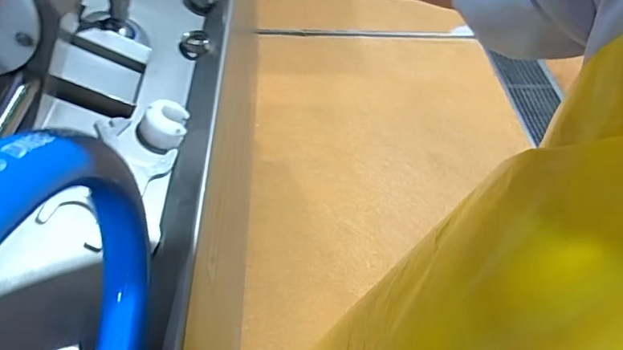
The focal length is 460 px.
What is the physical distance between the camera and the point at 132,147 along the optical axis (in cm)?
62.6

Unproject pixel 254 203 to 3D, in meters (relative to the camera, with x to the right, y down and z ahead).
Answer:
(-0.219, 0.110, 1.760)

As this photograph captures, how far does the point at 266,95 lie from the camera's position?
2.182 meters

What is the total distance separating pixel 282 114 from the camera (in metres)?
2.116

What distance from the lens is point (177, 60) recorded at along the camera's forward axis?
2.607 ft

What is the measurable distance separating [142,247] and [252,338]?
1.115 metres

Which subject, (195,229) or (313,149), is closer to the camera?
(195,229)

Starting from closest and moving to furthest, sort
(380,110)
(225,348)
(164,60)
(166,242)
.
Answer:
(166,242) → (164,60) → (225,348) → (380,110)

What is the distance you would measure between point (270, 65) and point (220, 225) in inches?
40.22

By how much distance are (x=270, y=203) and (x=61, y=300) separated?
4.292 feet

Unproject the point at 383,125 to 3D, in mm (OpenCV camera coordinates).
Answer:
(336, -231, 2132)

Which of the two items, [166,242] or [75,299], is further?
[166,242]

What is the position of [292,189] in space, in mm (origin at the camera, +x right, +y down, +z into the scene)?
(-77, 57, 1849)

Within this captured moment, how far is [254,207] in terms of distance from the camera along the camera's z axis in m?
1.751

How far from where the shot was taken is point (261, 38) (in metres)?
2.479

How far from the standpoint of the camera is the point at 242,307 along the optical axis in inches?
59.68

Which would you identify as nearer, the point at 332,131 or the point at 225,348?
the point at 225,348

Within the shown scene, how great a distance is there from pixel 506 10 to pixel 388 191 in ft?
5.434

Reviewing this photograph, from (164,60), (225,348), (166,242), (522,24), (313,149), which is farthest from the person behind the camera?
(313,149)

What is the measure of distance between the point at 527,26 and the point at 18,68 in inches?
17.82

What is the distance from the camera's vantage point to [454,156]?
1.992 m

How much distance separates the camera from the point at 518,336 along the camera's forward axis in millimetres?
206

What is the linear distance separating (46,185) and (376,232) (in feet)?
5.090
